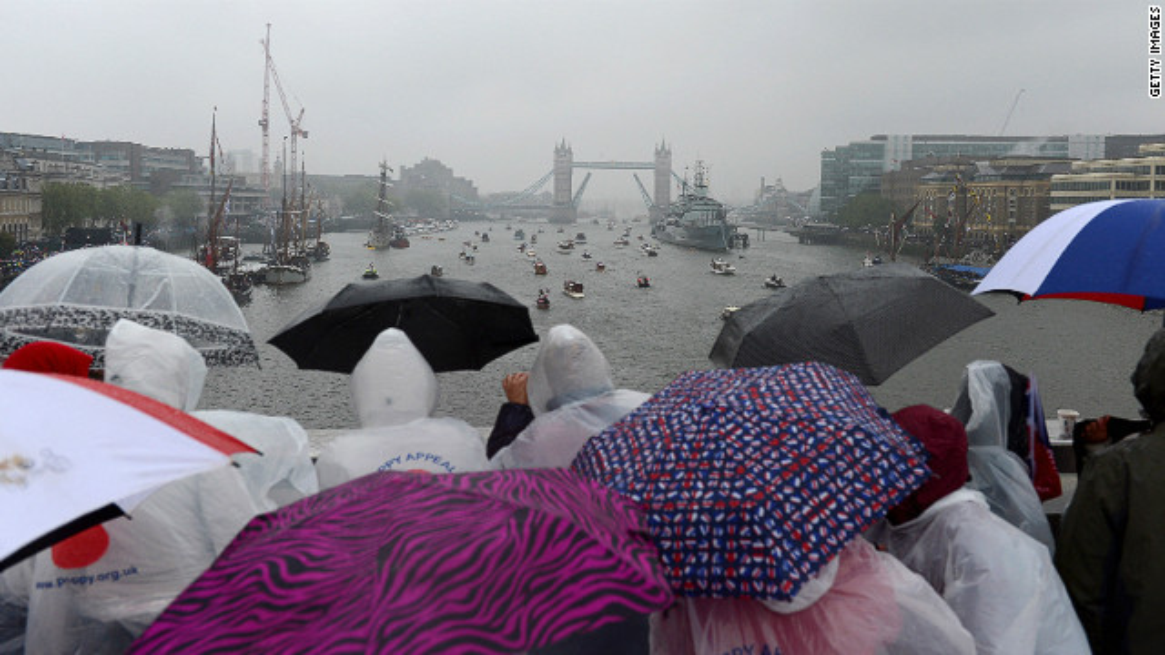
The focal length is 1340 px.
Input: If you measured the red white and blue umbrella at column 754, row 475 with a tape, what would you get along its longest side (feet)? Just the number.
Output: 3.3
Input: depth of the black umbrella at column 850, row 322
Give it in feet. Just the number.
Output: 13.7
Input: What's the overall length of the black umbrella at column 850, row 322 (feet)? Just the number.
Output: 2.9
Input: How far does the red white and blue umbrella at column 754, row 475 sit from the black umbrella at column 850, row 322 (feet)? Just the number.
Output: 2.0
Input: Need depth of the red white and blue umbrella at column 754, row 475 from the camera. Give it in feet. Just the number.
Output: 13.1
